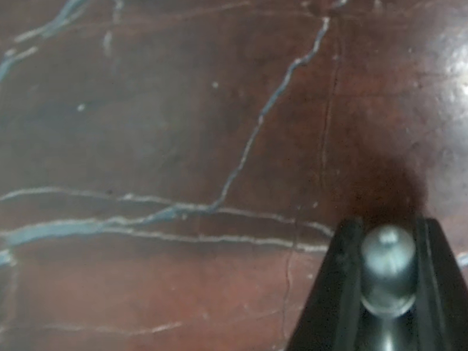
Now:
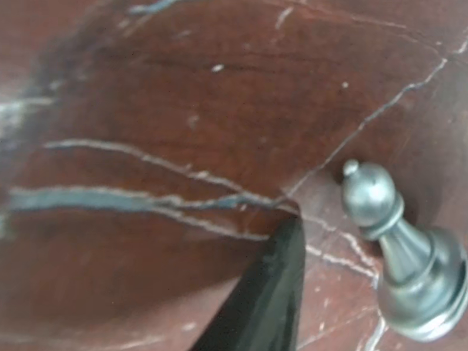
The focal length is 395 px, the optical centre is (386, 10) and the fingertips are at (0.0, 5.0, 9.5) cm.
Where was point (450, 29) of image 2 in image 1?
out of view
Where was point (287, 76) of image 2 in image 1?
[149, 95]
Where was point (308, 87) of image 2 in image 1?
[177, 98]
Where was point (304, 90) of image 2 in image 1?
[174, 102]
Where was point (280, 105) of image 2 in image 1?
[159, 122]
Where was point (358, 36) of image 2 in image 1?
[198, 32]
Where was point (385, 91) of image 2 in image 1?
[267, 77]
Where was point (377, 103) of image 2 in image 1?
[264, 91]
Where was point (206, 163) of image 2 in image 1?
[126, 186]
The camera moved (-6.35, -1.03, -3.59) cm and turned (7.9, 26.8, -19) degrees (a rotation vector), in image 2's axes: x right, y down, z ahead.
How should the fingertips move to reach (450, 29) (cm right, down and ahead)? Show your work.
Same point in image 1: out of view, so can't triangulate
Estimated depth: about 10.0 cm
Right of the camera = (x - centre x) * depth / focal length = (450 - 386) * 10.0 / 395 = 1.6 cm
Down from the camera = (y - centre y) * depth / focal length = (29 - 10) * 10.0 / 395 = 0.5 cm
Offset = (right, down, depth) - fingertips = (1.6, 0.5, 10.0) - (0.0, 5.0, 9.5) = (1.6, -4.5, 0.5) cm
If I closed now, would that point be between the fingertips? no
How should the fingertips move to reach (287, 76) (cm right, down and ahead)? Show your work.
Same point in image 1: (149, 95)
Lens distortion: small
Corrected for the turn = (149, 95) rotated by (-7.9, -26.8, 19) degrees = (-303, 44)
Parallax in x = -303 - 287 = -590 px
Pixels from centre = -303 - 386 = -689 px
Depth = (focal length * move right - pixels from centre * move ahead) / parallax = (395 * (-6.35) - (-689) * (-3.59)) / (-590) = (-2508.25 - 2473.51) / (-590) = -4981.76 / (-590) = 8.4 cm
Right of the camera = (x - centre x) * depth / focal length = (287 - 386) * 8.4 / 395 = -2.1 cm
Down from the camera = (y - centre y) * depth / focal length = (76 - 10) * 8.4 / 395 = 1.4 cm
Offset = (right, down, depth) - fingertips = (-2.1, 1.4, 8.4) - (0.0, 5.0, 9.5) = (-2.1, -3.6, -1.1) cm
If I closed now, would that point be between the fingertips? no
